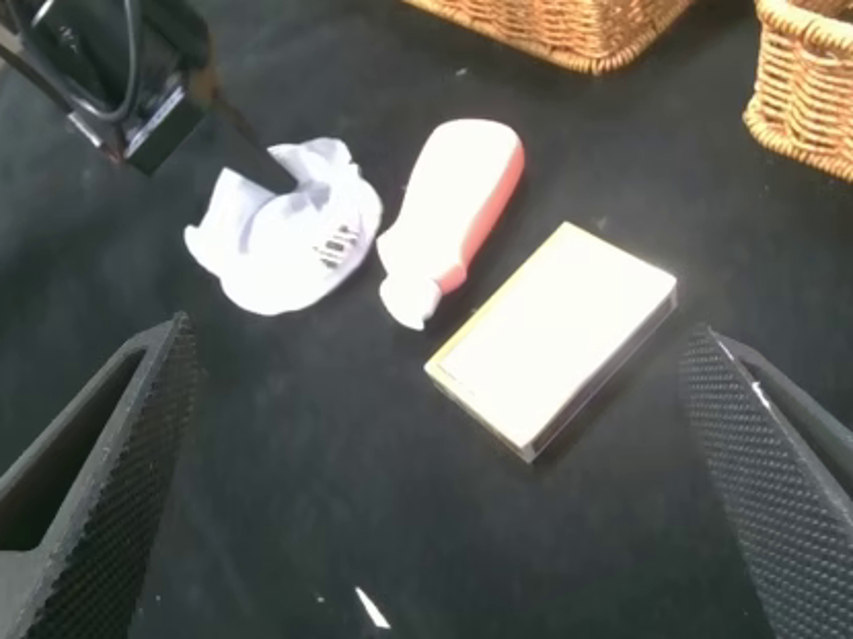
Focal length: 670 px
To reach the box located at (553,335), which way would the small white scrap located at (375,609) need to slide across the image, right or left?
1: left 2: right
2: right
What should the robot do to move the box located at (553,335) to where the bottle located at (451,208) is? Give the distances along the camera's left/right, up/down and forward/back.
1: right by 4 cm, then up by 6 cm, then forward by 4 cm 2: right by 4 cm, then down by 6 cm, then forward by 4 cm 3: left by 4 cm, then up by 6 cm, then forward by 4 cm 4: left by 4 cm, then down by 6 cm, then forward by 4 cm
3: left by 4 cm, then up by 6 cm, then forward by 4 cm
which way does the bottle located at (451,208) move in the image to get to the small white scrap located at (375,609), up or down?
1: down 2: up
1: down
